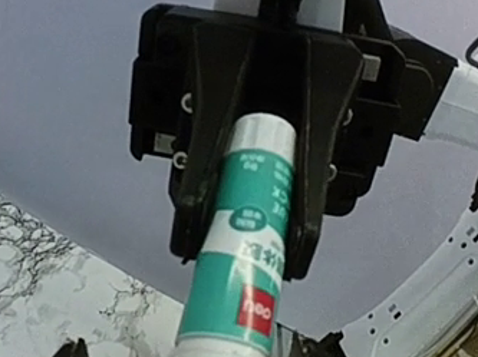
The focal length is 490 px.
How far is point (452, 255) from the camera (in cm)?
39.4
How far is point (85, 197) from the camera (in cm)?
66.3
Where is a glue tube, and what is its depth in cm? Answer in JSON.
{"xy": [223, 350], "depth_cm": 8.0}
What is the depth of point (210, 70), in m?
0.139
